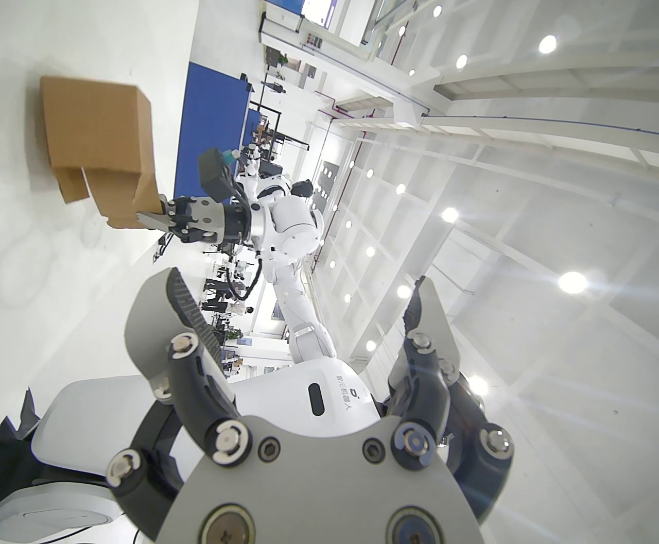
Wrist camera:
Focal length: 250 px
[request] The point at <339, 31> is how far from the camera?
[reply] 17.3 ft
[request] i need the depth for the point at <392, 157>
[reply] 23.0 ft
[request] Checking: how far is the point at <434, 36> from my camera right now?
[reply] 16.8 ft
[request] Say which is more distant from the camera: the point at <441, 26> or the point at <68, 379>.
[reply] the point at <441, 26>
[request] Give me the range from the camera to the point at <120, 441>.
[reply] 1.2 ft
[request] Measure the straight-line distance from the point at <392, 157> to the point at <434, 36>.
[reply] 9.1 ft
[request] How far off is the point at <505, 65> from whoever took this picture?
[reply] 11.8 ft
